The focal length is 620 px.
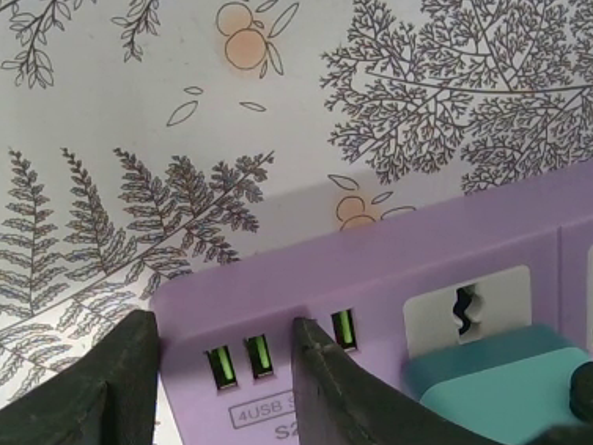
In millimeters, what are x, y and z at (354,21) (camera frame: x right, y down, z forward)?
(14, -50, 159)

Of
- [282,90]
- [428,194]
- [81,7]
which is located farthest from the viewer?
[428,194]

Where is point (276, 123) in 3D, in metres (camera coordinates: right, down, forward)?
(-0.006, -0.026, 0.162)

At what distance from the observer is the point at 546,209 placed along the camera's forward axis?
16.6 cm

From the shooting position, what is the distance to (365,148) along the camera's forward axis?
0.171 metres

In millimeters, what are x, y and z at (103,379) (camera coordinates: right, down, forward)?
(-31, 25, 95)

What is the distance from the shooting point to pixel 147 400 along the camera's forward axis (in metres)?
0.121

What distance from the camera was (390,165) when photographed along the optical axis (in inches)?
6.88

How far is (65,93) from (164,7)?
0.103ft

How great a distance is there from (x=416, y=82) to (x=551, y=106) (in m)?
0.042

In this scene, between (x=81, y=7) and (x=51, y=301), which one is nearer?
(x=81, y=7)

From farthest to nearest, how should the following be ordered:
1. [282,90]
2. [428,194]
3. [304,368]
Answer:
1. [428,194]
2. [282,90]
3. [304,368]

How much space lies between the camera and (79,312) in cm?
16.3

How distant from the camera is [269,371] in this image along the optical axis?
5.95 inches

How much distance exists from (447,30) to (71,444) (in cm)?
13.9

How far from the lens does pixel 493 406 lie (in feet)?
0.445

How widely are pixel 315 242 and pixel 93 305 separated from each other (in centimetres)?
6.4

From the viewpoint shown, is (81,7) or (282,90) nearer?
(81,7)

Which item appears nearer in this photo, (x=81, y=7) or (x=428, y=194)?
(x=81, y=7)

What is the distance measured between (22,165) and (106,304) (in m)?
0.044

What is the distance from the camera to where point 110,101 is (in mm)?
148

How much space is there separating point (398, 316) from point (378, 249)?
0.062ft

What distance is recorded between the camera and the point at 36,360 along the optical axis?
0.165 meters
